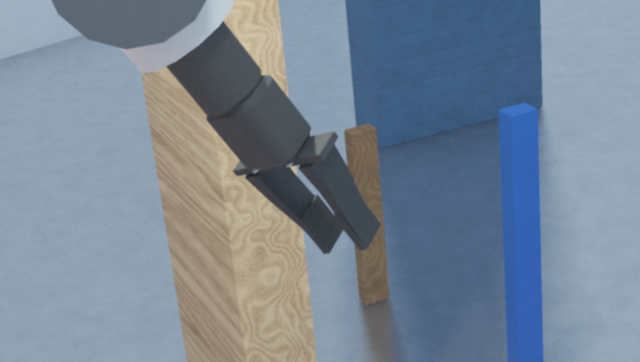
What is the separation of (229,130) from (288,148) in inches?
1.65

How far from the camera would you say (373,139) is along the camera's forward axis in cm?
246.5

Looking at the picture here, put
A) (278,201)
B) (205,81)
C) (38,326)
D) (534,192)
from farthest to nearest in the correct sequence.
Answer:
(38,326), (534,192), (278,201), (205,81)

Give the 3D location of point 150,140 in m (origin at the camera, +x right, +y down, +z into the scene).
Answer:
(-0.537, -0.128, 3.721)

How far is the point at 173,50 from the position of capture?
727 mm

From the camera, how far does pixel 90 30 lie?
68.8 centimetres

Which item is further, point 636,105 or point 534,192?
point 636,105

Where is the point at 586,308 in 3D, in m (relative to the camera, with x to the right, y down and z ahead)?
(0.566, 0.272, 2.496)

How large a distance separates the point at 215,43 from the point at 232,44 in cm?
1.5

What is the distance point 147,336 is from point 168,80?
0.92m

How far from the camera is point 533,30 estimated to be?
355.9cm

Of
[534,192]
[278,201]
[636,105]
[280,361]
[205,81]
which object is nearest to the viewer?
[205,81]

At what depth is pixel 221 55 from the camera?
752mm

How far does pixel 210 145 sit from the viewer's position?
1.68 m

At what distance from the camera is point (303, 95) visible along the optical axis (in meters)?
4.00

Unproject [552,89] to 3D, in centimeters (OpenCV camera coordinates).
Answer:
(75.7, -29.8, 381.5)

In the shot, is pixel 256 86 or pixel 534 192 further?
pixel 534 192

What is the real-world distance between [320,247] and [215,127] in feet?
0.42

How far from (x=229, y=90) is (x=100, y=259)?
225.3 cm

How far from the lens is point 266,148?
782mm

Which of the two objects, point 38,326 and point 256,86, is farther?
point 38,326

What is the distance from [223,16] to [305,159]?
0.372 feet

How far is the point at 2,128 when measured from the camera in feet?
13.02
